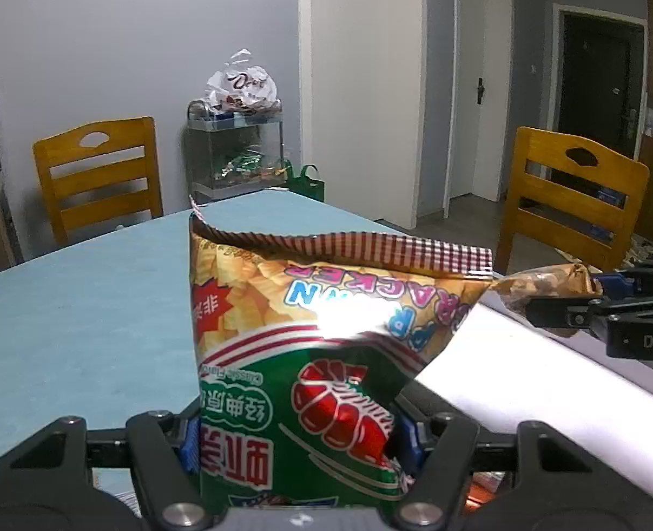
- Which one's further back, the surface at (555, 204) or the green bag @ (320, 349)?
= surface at (555, 204)
- How far is the surface at (283, 89) from me, looking through this camera? Give it in m. Round it. Number only.
= 1.7
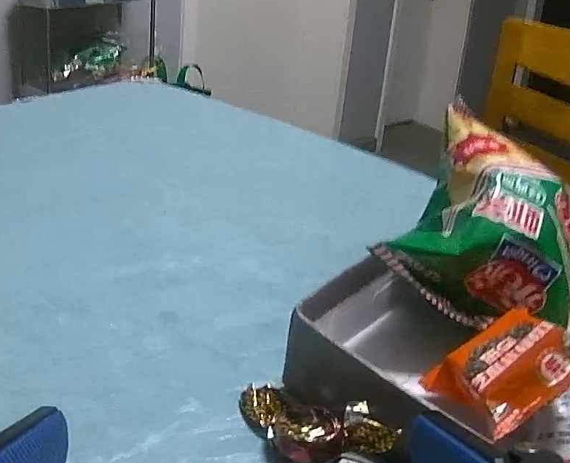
- Which one's further back, the foil candy @ (302, 428) or the surface at (335, 119)?
= surface at (335, 119)
- How far is the surface at (523, 312) from me, looking through this camera? Give it in m. Round it. Number only.
= 0.2
